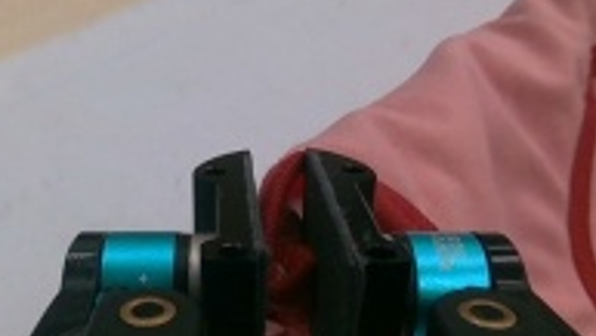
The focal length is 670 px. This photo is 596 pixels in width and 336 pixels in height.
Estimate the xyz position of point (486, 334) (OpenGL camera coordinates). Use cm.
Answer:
(2.0, -1.8, -7.3)

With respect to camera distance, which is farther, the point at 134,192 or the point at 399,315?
the point at 134,192

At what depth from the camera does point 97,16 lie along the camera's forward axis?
29.0cm

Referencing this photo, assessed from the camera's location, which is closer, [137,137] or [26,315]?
[26,315]

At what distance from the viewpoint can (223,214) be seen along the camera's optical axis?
92 mm

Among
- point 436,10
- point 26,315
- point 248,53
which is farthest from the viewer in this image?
point 436,10

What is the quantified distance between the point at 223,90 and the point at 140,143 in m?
0.045

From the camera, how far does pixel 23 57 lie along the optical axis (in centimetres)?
26.0

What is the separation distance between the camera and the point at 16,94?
247 millimetres

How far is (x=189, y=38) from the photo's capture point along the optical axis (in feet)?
0.945

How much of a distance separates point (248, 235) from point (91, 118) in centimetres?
17.8

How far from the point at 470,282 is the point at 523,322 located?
0.012 meters

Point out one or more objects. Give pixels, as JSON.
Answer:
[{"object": "dark red binding", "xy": [282, 251]}]

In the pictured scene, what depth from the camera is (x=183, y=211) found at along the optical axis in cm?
22.6

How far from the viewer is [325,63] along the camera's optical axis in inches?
11.58

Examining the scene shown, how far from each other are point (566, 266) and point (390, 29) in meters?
0.141

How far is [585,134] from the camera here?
25.0 centimetres

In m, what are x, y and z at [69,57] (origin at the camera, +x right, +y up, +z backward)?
(-0.093, 0.045, -0.266)
